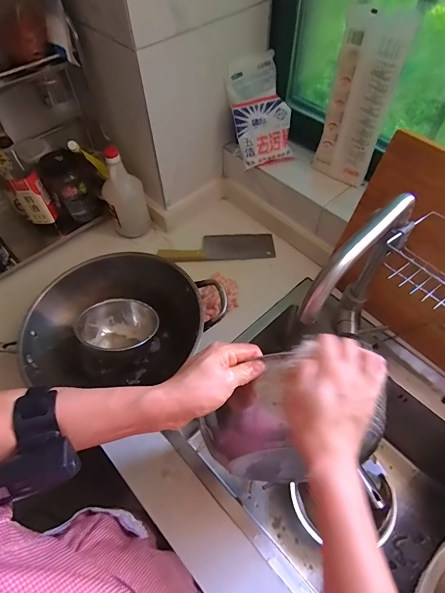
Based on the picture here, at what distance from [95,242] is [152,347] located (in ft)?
1.094

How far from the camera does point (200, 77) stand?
0.714m

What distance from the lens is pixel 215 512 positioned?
0.574 m

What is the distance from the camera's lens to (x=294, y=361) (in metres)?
0.395

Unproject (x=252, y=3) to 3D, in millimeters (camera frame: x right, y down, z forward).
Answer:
(58, -565, 690)

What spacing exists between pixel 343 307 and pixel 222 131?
49.7 centimetres

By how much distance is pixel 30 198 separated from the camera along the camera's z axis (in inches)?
30.96

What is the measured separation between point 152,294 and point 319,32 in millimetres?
722

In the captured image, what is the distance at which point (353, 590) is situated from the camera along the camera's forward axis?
10.79 inches

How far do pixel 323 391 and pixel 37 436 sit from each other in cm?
27.2

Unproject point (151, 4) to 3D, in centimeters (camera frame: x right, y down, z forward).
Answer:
(-11.1, -45.9, 56.1)

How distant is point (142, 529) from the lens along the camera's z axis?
46.5cm

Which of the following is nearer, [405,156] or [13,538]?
[13,538]

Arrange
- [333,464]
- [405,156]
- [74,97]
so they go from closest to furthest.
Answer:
1. [333,464]
2. [405,156]
3. [74,97]

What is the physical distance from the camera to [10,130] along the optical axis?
0.767 metres

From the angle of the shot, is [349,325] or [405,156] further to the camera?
[349,325]

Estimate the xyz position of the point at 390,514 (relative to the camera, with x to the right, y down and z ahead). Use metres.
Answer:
(0.300, 0.389, 0.637)

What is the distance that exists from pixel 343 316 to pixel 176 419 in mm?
424

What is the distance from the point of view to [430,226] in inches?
21.28

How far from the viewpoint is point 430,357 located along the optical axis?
2.067ft

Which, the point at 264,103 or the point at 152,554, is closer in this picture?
the point at 152,554

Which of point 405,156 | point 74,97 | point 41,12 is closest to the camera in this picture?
point 405,156

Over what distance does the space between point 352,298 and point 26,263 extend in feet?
2.360
